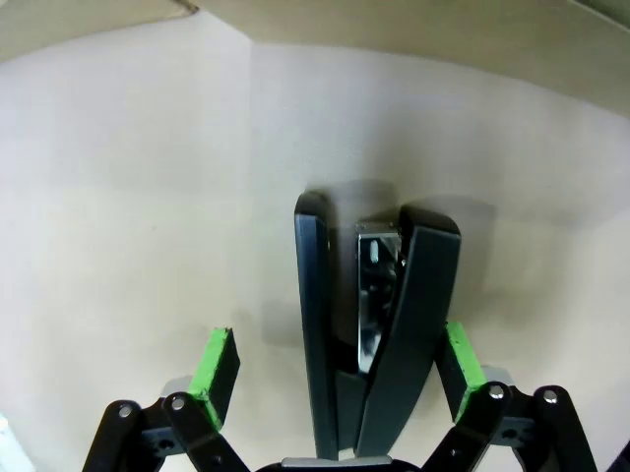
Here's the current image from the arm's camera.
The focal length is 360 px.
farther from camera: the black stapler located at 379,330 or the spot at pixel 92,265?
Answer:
the spot at pixel 92,265
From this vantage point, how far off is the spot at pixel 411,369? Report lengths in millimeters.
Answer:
about 128 mm
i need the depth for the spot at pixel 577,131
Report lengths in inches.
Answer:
about 4.5 in
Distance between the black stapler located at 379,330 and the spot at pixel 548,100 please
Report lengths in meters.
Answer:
about 0.112 m
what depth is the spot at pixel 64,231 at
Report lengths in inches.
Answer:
about 6.3 in
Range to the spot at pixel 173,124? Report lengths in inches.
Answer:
about 5.3 in
